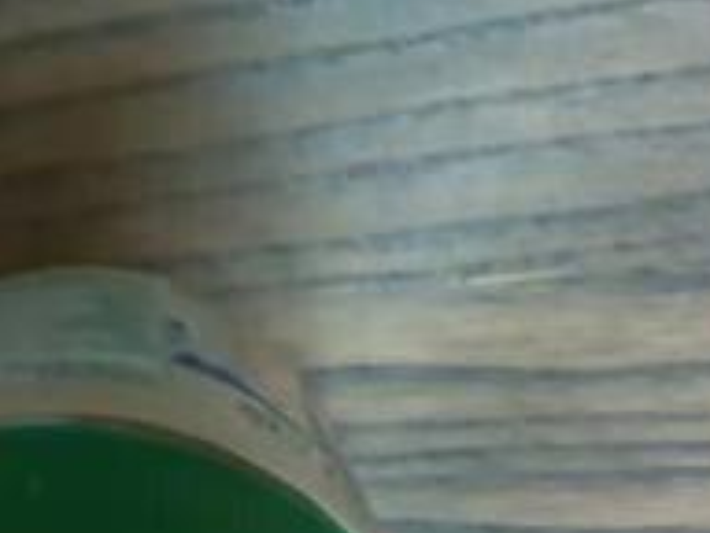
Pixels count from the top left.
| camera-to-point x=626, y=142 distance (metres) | 0.164 |
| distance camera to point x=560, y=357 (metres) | 0.169 |
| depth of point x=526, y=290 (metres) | 0.166 |
